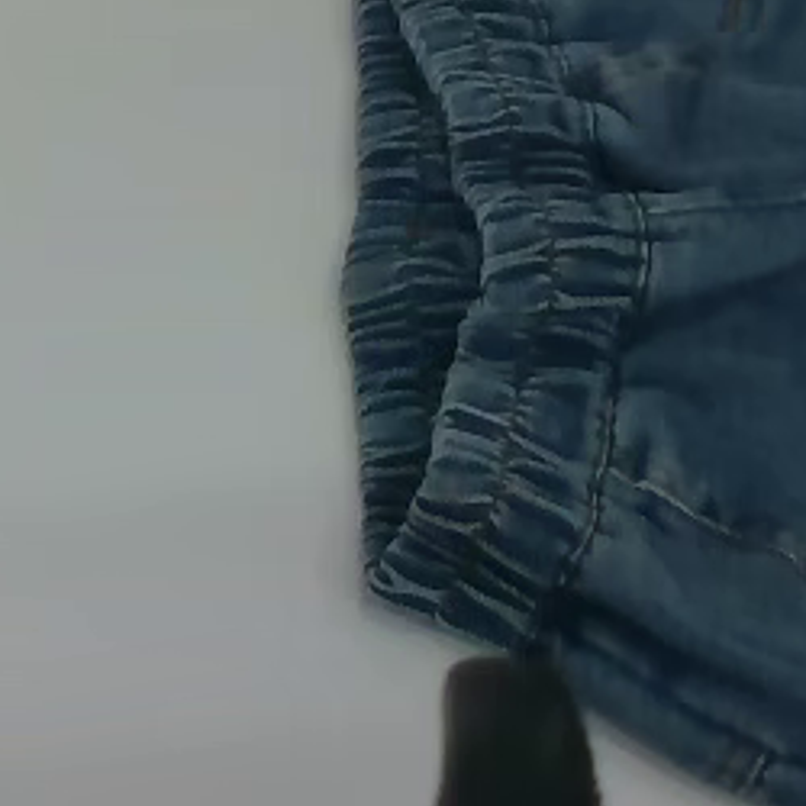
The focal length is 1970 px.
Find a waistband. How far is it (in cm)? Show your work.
Position in the image: (494, 343)
Edge pixels: (346, 288), (643, 288)
Apparent size = 643 - 346 = 297 px
Real size ≈ 7.8 cm
Distance = focal length · real size / apparent size = 1970 · 7.8 / 297 = 51.7 cm
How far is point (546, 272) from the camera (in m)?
0.506
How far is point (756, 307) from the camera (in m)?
0.513
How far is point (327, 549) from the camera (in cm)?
49.2
